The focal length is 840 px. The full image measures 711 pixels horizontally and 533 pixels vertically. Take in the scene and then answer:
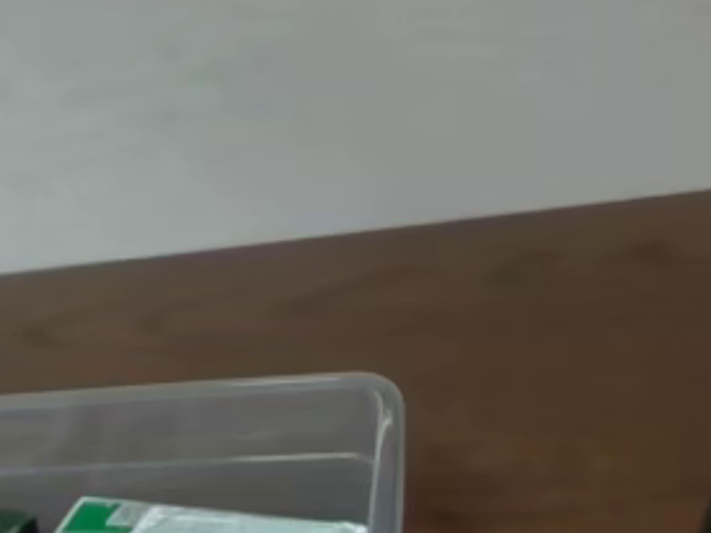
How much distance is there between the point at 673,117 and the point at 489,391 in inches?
9.85

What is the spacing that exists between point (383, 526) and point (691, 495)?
0.179 metres

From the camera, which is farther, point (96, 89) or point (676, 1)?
point (96, 89)

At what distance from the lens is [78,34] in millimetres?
584

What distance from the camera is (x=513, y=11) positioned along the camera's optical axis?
21.62 inches

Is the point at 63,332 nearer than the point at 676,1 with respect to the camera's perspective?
No

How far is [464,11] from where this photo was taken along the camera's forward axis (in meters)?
0.552

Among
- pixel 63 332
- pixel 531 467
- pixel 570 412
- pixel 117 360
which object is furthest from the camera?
pixel 63 332

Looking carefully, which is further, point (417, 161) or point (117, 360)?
point (417, 161)

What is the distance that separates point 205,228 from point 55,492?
33.1 centimetres

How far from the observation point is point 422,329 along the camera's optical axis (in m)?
0.512

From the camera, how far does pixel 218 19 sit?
22.38 inches

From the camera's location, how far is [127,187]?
2.093 feet

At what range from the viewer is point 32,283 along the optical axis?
26.46 inches

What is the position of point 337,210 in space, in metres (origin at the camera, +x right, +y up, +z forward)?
(-0.015, 0.042, 0.628)

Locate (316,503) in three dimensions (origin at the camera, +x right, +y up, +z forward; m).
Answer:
(-0.016, -0.090, 0.323)

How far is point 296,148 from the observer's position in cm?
60.9

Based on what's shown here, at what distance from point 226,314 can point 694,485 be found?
31.2 cm

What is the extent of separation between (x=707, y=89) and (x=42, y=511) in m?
0.474

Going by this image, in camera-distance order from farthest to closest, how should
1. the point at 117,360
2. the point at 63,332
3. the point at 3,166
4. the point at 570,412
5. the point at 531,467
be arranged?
1. the point at 3,166
2. the point at 63,332
3. the point at 117,360
4. the point at 570,412
5. the point at 531,467

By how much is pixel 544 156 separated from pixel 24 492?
0.405m

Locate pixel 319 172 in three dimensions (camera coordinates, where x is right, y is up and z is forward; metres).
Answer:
(-0.028, 0.070, 0.615)

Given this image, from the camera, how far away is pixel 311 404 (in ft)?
1.026
